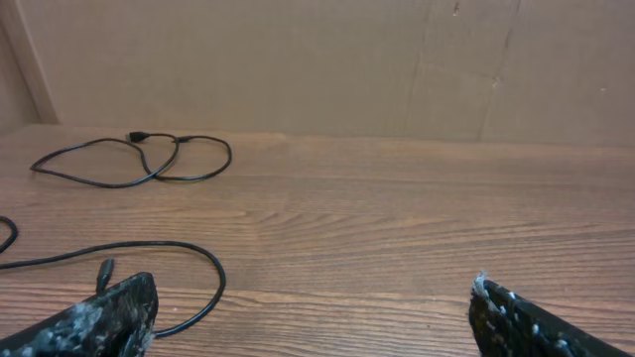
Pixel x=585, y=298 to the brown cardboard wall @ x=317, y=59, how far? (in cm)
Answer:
48.0 centimetres
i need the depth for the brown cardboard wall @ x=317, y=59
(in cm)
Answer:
55.4 centimetres
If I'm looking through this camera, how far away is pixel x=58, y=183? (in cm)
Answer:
43.7 centimetres
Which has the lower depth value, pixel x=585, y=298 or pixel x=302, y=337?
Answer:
pixel x=302, y=337
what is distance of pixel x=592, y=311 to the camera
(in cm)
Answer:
29.1 centimetres
